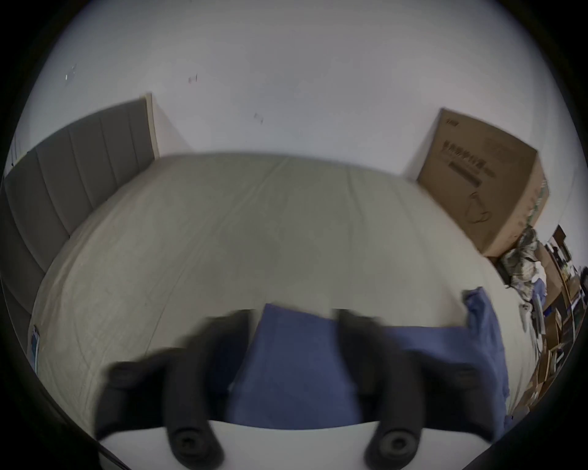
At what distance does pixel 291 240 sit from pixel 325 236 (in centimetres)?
7.6

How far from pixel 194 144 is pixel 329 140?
0.689 metres

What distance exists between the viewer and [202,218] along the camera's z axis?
0.361 metres

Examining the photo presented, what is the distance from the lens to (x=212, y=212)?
0.380 metres

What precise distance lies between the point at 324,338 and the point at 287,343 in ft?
0.168

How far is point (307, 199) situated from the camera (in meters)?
0.471

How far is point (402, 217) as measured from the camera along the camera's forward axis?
479 millimetres

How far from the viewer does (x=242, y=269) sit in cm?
27.9

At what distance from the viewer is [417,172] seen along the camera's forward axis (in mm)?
825

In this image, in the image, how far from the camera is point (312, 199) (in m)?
0.475

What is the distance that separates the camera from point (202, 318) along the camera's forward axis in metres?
0.206

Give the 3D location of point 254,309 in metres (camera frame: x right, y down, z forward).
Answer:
(-0.057, 0.106, 0.230)

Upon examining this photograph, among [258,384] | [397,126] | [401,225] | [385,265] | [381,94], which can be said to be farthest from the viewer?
[397,126]

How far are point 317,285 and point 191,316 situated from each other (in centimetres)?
20.2

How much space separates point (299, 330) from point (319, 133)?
2.623ft

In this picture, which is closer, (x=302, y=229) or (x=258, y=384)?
(x=258, y=384)

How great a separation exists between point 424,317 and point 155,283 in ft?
1.574

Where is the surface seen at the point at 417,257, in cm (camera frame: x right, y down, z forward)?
(29.8, 5.4, 35.1)

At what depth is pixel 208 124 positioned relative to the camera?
667 mm

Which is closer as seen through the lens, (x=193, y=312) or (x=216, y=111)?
(x=193, y=312)

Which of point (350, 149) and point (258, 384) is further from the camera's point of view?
point (350, 149)

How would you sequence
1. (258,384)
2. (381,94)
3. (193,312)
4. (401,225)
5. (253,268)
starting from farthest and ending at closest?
(381,94) → (401,225) → (253,268) → (193,312) → (258,384)

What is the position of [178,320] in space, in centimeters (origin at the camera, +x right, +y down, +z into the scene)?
(-16.6, 12.2, 19.4)
